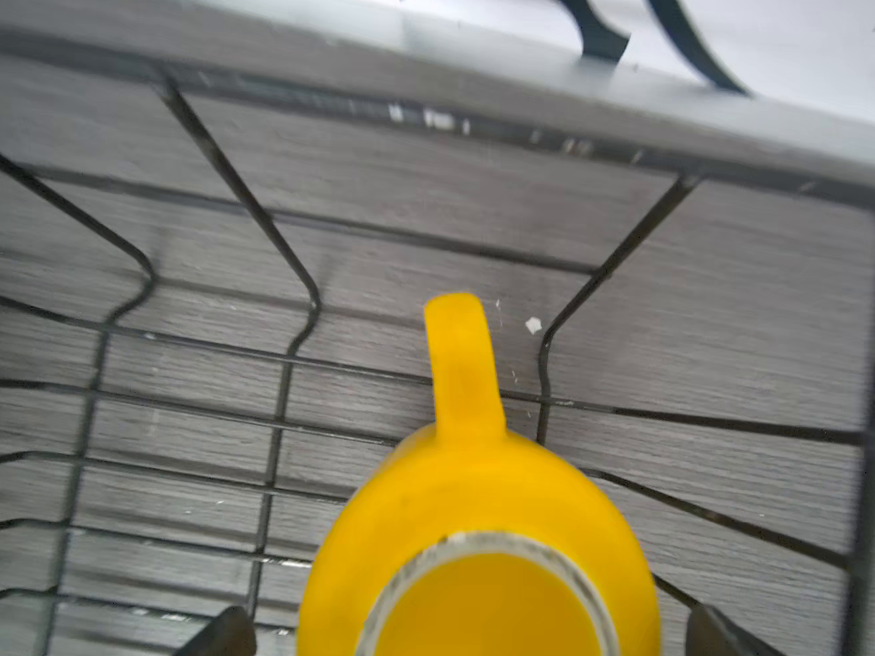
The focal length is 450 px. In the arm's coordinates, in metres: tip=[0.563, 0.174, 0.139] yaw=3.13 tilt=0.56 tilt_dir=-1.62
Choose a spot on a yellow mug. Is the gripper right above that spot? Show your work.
Yellow mug: pixel (481, 621)
Where the gripper would land: (480, 626)
Gap right in the picture ≈ 0.000 m
Gap up in the picture ≈ 0.005 m
Picture right, in the arm's axes = (cos(yaw), sin(yaw)) = (cos(3.13), sin(3.13)) = (-1.000, 0.012)
Picture up, in the arm's axes = (-sin(yaw), cos(yaw)) = (-0.012, -1.000)
Move = gap right · picture right + gap up · picture up = 0.000 · (-1.000, 0.012) + 0.005 · (-0.012, -1.000) = (0.000, -0.005) m
Goal = tip + move = (0.563, 0.174) + (0.000, -0.005) = (0.563, 0.169) m
Length of the move = √(0.000² + (-0.005)²) = 0.005 m
Lined up (within 0.02 m)? 0.005 < 0.02, so yes
